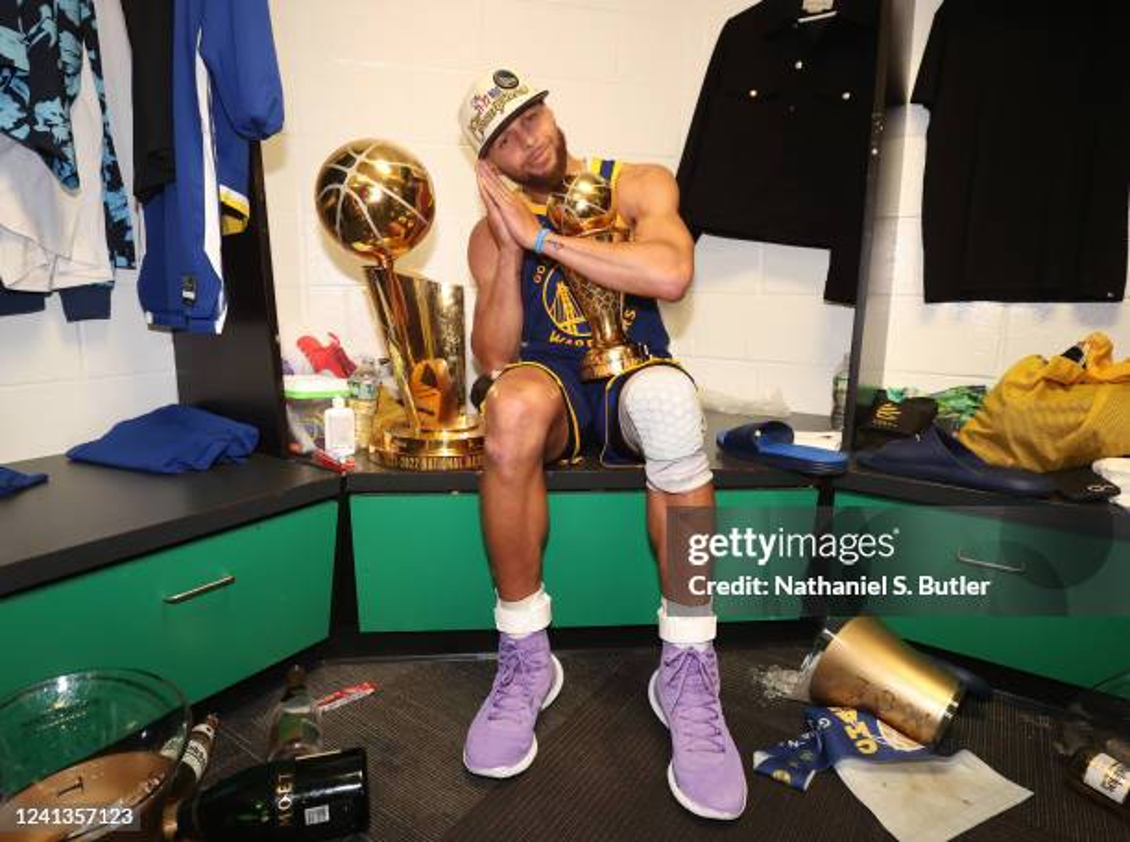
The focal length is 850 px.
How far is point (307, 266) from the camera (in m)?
2.036
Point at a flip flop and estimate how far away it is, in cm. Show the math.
Position in the image: (951, 466)
Endpoints: (857, 455), (1055, 488)
Size in the image = √((1055 − 857)² + (488 − 455)²) = 201 px
Actual size ≈ 36.5 cm
Distance from the camera = focal length × actual size / size in the image = 850 × 36.5 / 201 = 154.4 cm
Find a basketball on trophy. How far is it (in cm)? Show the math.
Position in the image: (375, 198)
Endpoints: (327, 157), (421, 239)
Size in the image = √((421 − 327)² + (239 − 157)²) = 125 px
Actual size ≈ 22.2 cm
Distance from the camera = focal length × actual size / size in the image = 850 × 22.2 / 125 = 151.0 cm
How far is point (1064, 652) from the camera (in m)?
1.456
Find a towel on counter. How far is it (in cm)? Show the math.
Position in the image: (170, 442)
Endpoints: (67, 451), (257, 434)
Size in the image = √((257 − 67)² + (451 − 434)²) = 191 px
Actual size ≈ 36.4 cm
Distance from the camera = focal length × actual size / size in the image = 850 × 36.4 / 191 = 162.0 cm
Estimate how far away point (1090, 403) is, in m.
1.573
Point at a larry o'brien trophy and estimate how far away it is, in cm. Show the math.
Position in the image: (403, 305)
Endpoints: (362, 143), (447, 468)
Size in the image = √((447 − 362)² + (468 − 143)²) = 336 px
Actual size ≈ 63.1 cm
Distance from the camera = focal length × actual size / size in the image = 850 × 63.1 / 336 = 159.6 cm
